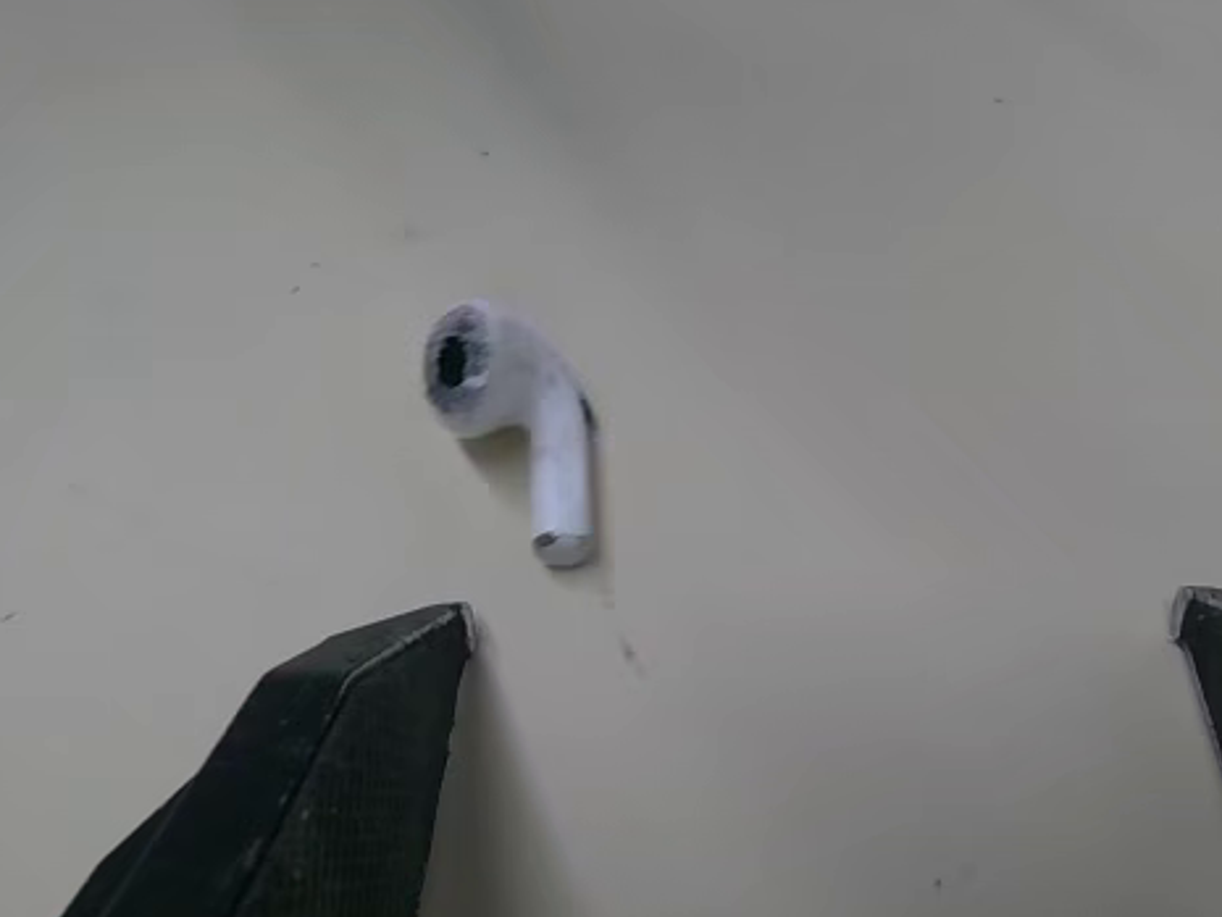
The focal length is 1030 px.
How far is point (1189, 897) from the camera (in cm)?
9.3
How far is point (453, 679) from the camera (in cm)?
10.0
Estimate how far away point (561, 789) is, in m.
0.10
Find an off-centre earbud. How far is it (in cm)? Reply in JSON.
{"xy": [511, 408], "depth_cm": 11.0}
